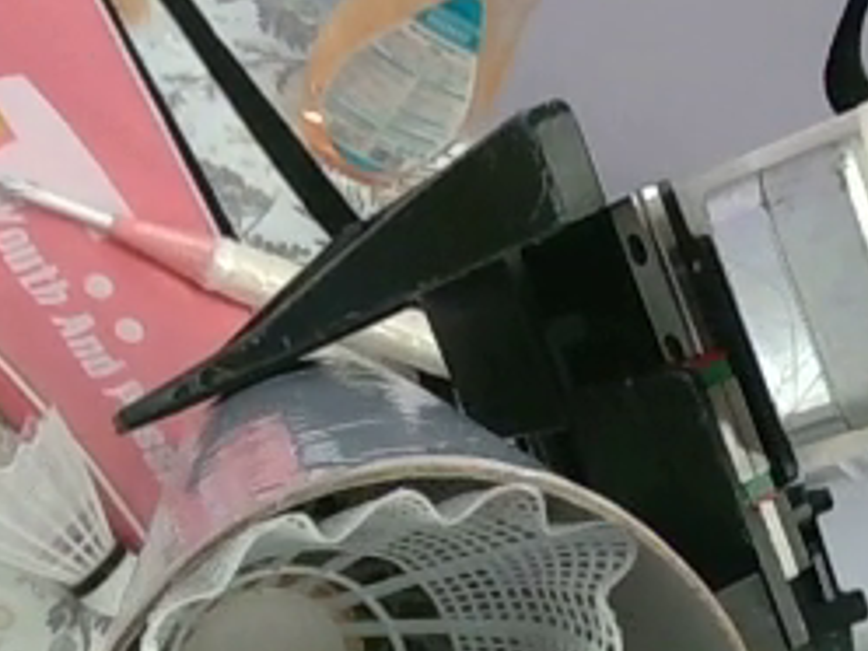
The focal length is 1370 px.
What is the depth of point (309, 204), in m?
0.692
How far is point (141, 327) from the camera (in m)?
0.582
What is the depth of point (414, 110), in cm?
68.5
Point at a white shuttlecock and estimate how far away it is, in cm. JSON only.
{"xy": [33, 516], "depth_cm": 48.7}
